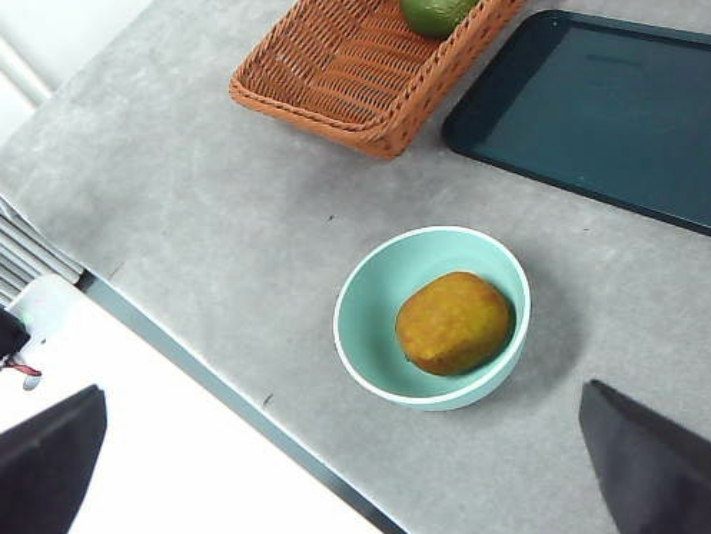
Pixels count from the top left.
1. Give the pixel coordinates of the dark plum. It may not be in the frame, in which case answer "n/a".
n/a
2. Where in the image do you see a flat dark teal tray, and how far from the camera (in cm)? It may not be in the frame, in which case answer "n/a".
column 633, row 120, 47.0 centimeters
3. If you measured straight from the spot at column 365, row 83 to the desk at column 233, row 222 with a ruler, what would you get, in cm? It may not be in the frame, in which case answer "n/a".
17.6 centimeters.
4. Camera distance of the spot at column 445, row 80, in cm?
53.8 centimeters.
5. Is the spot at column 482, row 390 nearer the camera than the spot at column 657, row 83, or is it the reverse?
The spot at column 482, row 390.
